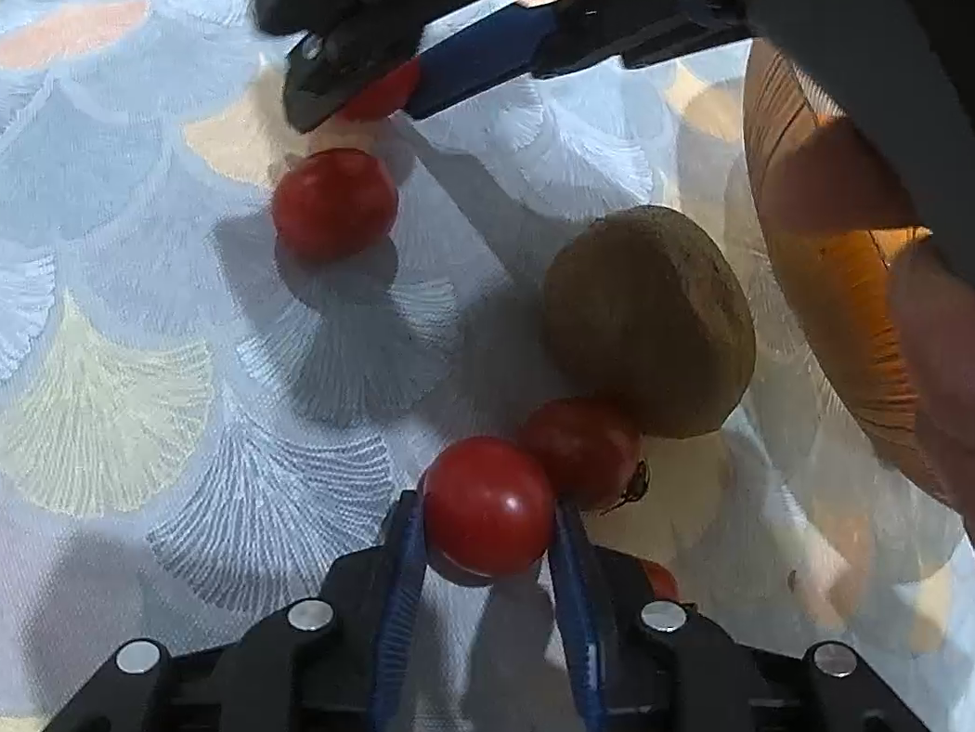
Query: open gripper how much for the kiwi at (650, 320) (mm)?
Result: Around 55mm across.
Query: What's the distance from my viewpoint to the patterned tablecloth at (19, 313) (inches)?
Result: The camera is 4.0in from the patterned tablecloth at (19, 313).
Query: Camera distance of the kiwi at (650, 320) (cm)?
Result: The kiwi at (650, 320) sits about 12.0cm away.
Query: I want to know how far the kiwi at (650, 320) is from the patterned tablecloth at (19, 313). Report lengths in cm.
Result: Straight line: 14.5cm.
